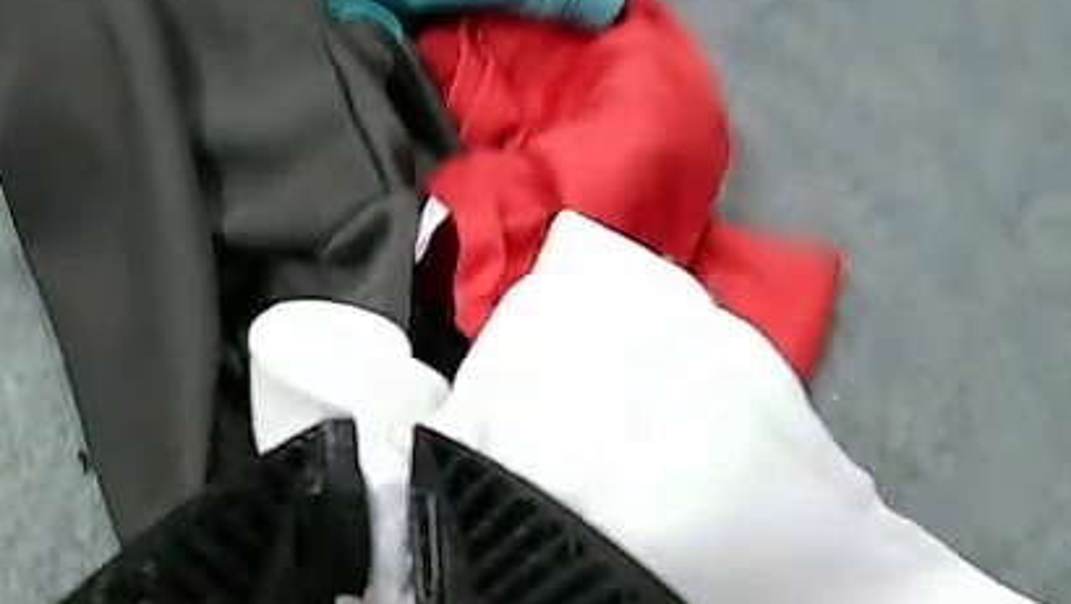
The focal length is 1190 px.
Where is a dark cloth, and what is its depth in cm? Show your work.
Position in the image: (215, 150)
Opposite edges: (12, 208), (418, 74)
Size in pixels = √((418 - 12)² + (208 - 74)²) = 428 px
Real size ≈ 13.9 cm
Depth = focal length × real size / size in pixels = 1190 × 13.9 / 428 = 38.6 cm
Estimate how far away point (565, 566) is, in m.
0.108
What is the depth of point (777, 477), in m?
0.179
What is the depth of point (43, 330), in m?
0.380
